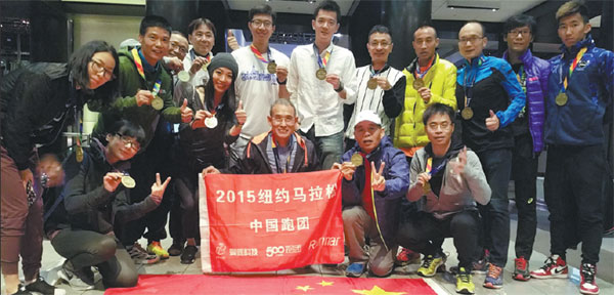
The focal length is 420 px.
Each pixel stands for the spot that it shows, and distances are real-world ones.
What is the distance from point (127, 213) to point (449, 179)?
2752 mm

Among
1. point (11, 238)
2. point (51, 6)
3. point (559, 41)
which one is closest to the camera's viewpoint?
point (11, 238)

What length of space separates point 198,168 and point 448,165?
231cm

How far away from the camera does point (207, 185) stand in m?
3.68

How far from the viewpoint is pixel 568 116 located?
3.71m

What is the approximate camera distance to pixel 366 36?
34.0ft

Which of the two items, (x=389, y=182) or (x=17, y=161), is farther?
(x=389, y=182)

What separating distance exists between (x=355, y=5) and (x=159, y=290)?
9.05m

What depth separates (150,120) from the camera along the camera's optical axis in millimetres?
3805

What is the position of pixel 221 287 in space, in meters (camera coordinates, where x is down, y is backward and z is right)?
(1.11, -3.39, -0.68)

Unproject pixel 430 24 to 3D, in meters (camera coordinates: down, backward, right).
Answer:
(-1.28, -4.42, 1.28)

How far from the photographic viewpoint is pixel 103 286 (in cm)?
345

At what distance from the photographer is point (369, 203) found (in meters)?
3.79

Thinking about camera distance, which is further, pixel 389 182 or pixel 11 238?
pixel 389 182

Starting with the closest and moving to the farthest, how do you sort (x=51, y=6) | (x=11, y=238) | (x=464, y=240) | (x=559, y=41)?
1. (x=11, y=238)
2. (x=464, y=240)
3. (x=51, y=6)
4. (x=559, y=41)

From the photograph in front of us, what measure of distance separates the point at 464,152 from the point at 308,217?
1.40 meters

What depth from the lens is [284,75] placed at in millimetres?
4016

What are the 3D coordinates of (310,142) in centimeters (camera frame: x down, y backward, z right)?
(-4, -393, 3)

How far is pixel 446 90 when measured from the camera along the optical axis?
3.93 meters

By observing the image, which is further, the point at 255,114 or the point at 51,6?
the point at 51,6

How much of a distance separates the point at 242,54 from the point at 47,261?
8.99 ft

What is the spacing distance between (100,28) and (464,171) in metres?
9.03

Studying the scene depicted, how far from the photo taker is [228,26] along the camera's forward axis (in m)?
11.5
